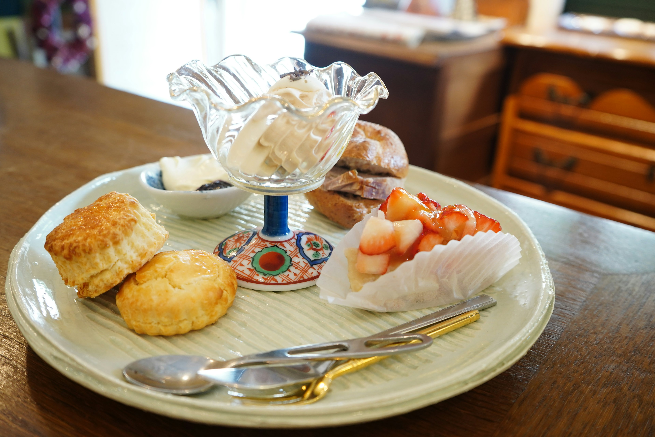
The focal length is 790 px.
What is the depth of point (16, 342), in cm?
36.5
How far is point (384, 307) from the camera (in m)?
0.392
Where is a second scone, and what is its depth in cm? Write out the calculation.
Location: (177, 292)
Edge pixels: (118, 309), (235, 276)
Apparent size = sqrt((235 - 118)**2 + (309 - 276)**2) = 122 px
Real size ~ 5.6 cm
Distance from the camera = focal length * real size / apparent size = 790 * 5.6 / 122 = 36.3 cm
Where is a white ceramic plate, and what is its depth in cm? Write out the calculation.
Location: (273, 319)
Edge pixels: (10, 307), (540, 327)
Apparent size = sqrt((540 - 10)**2 + (327 - 307)**2) = 530 px
Real size ~ 24.8 cm
Distance from the camera = focal length * real size / apparent size = 790 * 24.8 / 530 = 37.0 cm
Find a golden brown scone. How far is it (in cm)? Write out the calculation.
Location: (105, 242)
Edge pixels: (57, 268), (153, 216)
Apparent size = sqrt((153 - 57)**2 + (268 - 216)**2) = 109 px
Real size ~ 5.1 cm
Distance from the camera = focal length * real size / apparent size = 790 * 5.1 / 109 = 37.0 cm
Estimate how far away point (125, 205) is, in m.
0.385
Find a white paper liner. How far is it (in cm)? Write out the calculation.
Location: (422, 273)
Edge pixels: (320, 287), (519, 257)
Apparent size = sqrt((519 - 320)**2 + (287 - 257)**2) = 201 px
Real size ~ 10.1 cm
Distance from the camera = focal length * real size / apparent size = 790 * 10.1 / 201 = 39.7 cm
